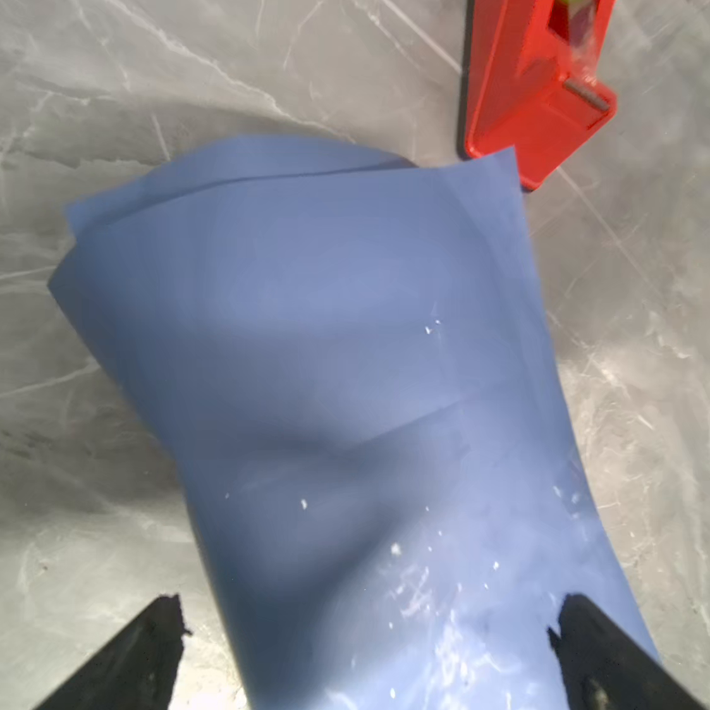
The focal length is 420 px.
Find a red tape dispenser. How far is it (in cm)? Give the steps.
Pixel: (533, 81)
Edges: (461, 93), (614, 93)
Size in pixels = 614 − 461 = 153 px
Real size ≈ 8.4 cm
Distance from the camera = focal length × real size ÷ size in pixels = 420 × 8.4 ÷ 153 = 23.1 cm
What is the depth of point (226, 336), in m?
0.113
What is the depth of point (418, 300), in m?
0.137
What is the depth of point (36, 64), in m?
0.165
